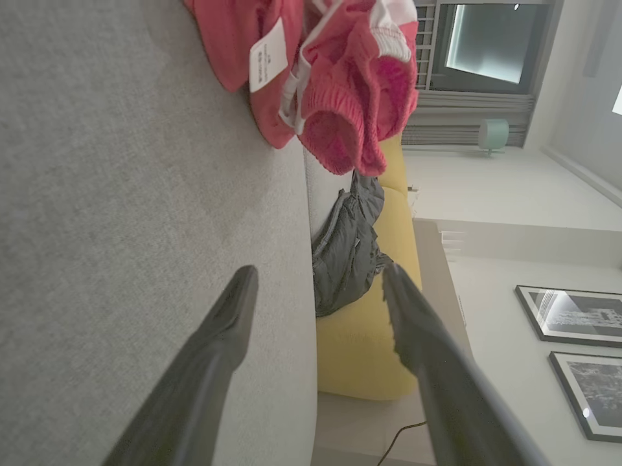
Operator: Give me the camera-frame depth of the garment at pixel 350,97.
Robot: 178 mm.
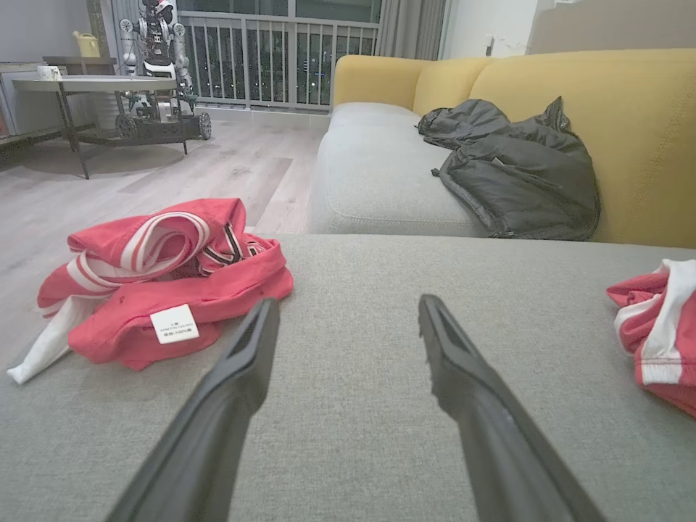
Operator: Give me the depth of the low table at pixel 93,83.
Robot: 1654 mm.
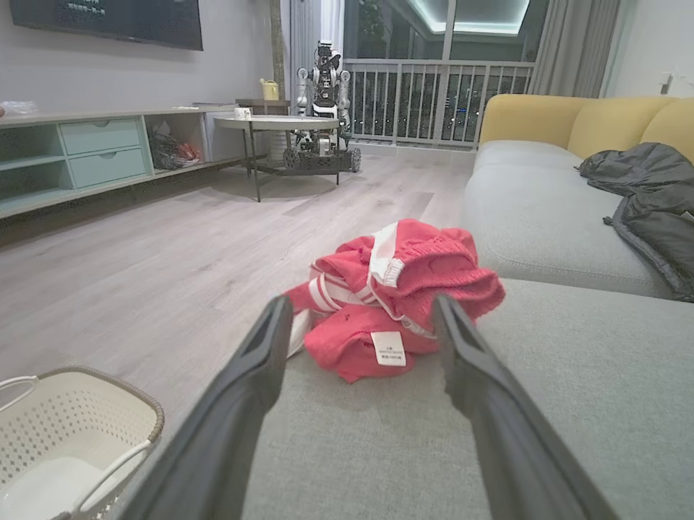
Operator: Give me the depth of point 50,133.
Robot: 1566 mm.
